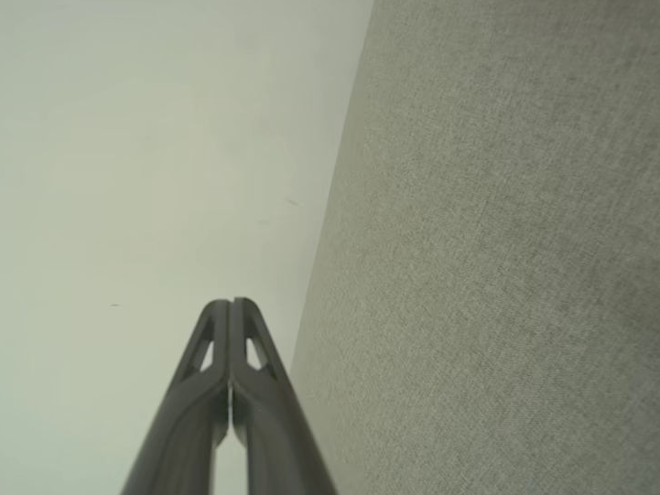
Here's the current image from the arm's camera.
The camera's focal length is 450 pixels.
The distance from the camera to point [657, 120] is 16.4 centimetres.
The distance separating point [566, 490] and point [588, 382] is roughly 4.4 centimetres.
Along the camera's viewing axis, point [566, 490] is 17.4 centimetres out.
